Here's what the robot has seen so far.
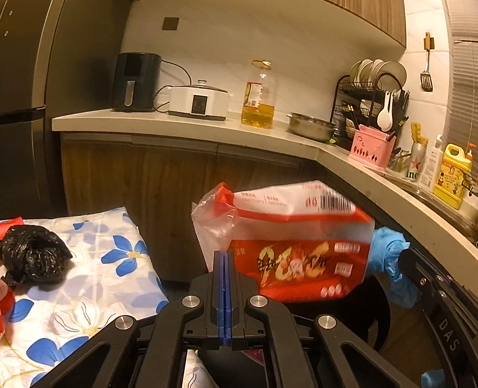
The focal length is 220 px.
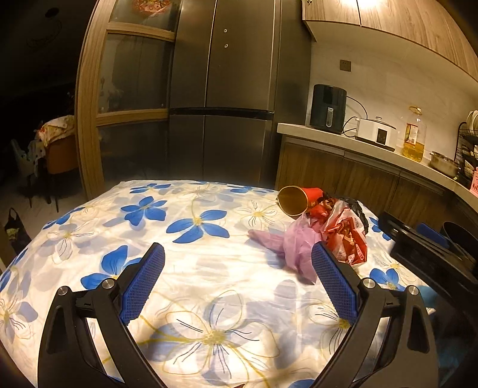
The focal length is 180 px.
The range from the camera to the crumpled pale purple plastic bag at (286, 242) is 21.6 cm.
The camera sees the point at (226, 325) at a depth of 14.2 cm.
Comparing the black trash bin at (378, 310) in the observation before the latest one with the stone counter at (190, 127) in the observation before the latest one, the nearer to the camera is the black trash bin.
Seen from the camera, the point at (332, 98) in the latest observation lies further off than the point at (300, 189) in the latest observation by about 58.4 cm.
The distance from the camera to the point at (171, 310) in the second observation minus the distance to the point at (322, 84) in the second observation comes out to -93.2 cm.
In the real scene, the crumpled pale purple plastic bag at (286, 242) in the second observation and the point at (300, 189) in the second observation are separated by 14.4 cm, point to point.
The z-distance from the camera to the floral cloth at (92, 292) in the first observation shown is 21.3 cm.
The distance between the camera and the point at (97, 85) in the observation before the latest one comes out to 82.2 cm.
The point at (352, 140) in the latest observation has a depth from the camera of 66.9 cm.
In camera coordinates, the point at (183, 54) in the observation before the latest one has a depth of 101.5 cm.
